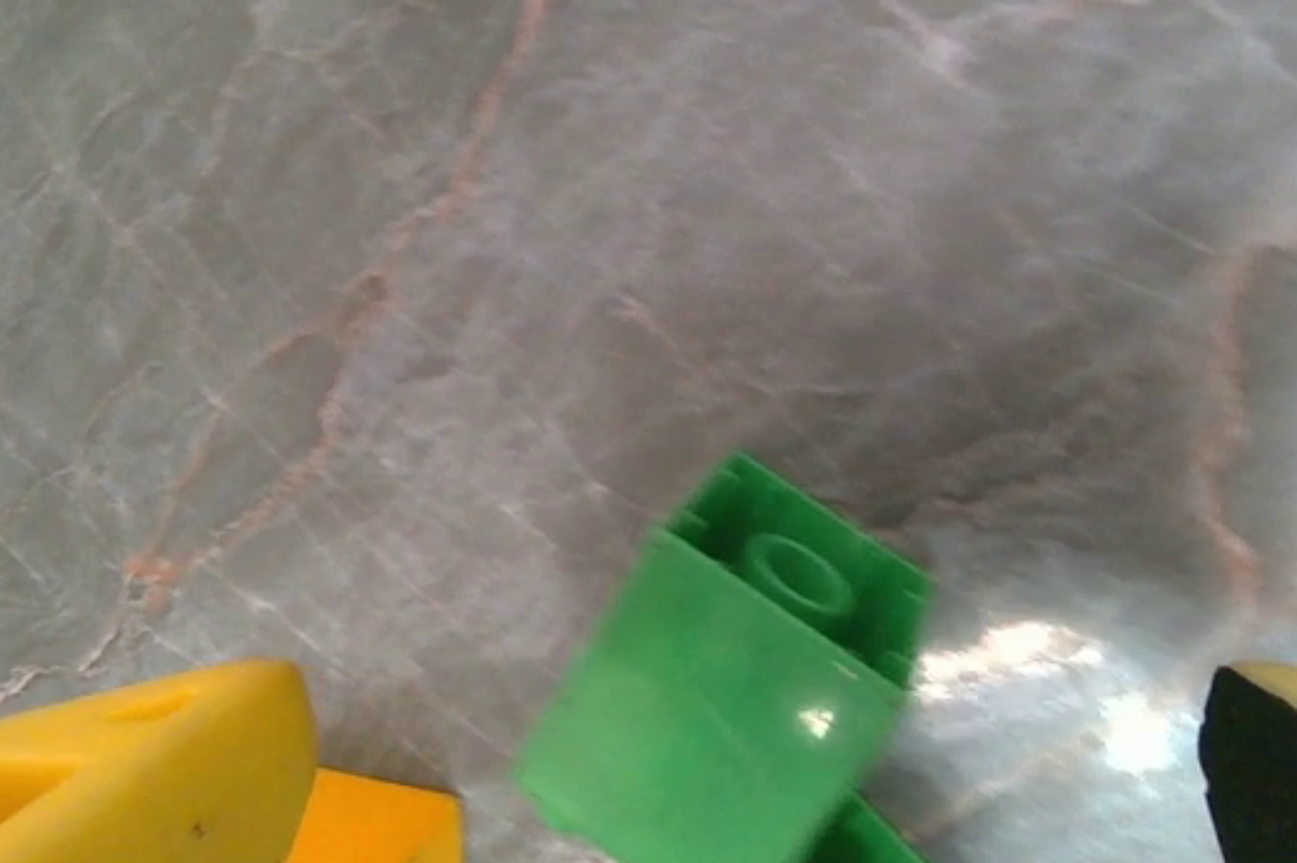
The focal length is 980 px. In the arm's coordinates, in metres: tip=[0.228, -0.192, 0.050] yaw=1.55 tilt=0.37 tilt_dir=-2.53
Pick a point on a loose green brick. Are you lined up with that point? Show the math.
Loose green brick: pixel (739, 737)
Spot straight below the gripper: (758, 674)
Error right in the picture ≈ -0.003 m
Error up in the picture ≈ -0.008 m
Picture right, in the arm's axes = (cos(yaw), sin(yaw)) = (cos(1.55), sin(1.55)) = (0.021, 1.000)
Picture up, in the arm's axes = (-sin(yaw), cos(yaw)) = (-1.000, 0.021)
Move = error right × picture right + error up × picture up = -0.003 × (0.021, 1.000) + (-0.008) × (-1.000, 0.021) = (0.008, -0.003) m
New position = tip + move = (0.228, -0.192) + (0.008, -0.003) = (0.236, -0.195) m
Distance to move = √(0.008² + (-0.003)²) = 0.009 m
Lined up (within 0.02 m)? 0.009 < 0.02, so yes
